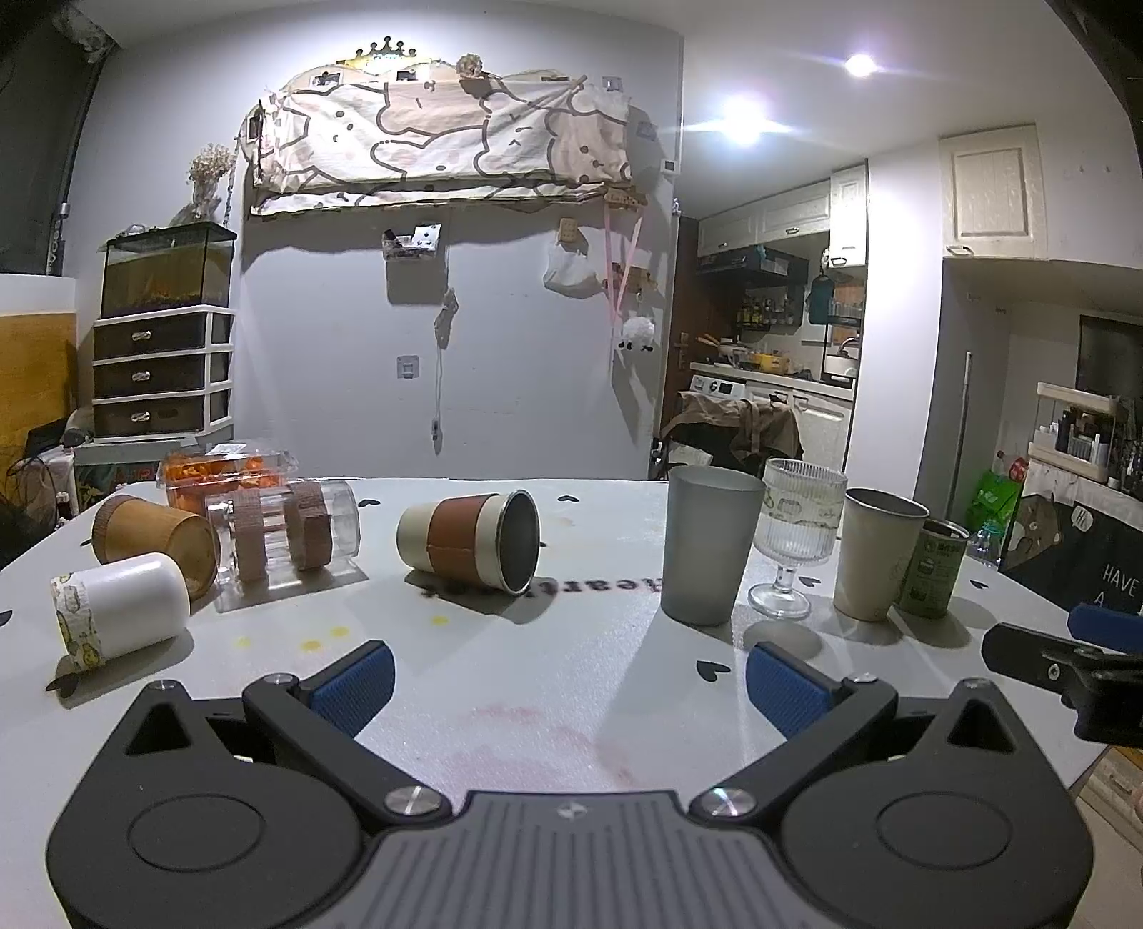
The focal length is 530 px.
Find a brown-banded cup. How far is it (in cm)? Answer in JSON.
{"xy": [471, 539], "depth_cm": 39.6}
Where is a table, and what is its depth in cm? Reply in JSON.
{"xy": [571, 714], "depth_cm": 29.0}
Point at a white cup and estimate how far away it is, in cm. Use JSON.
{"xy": [121, 608], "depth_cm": 24.4}
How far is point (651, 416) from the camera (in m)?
1.420
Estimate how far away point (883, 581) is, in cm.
39.7
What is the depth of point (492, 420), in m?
1.328
